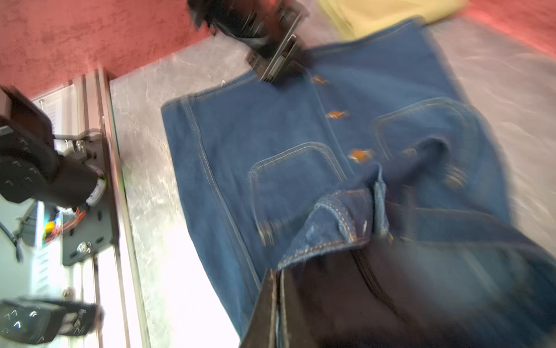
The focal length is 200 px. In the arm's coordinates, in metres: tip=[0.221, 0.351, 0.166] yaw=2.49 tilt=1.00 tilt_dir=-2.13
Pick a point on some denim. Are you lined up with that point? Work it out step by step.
Denim: at (281, 201)
Spot straight below the gripper: (293, 288)
Error right in the picture ≈ -0.012 m
Error up in the picture ≈ 0.097 m
Picture right, in the arm's axes = (cos(yaw), sin(yaw)) = (cos(2.49), sin(2.49)) = (-0.795, 0.606)
Picture up, in the arm's axes = (-sin(yaw), cos(yaw)) = (-0.606, -0.795)
Move = error right * picture right + error up * picture up = -0.012 * (-0.795, 0.606) + 0.097 * (-0.606, -0.795) = (-0.049, -0.084) m
Target = tip + move = (0.221, 0.351) + (-0.049, -0.084) = (0.172, 0.267) m
Length of the move = sqrt((-0.049)^2 + (-0.084)^2) = 0.097 m
Lined up (within 0.02 m)? 0.097 >= 0.02, so no
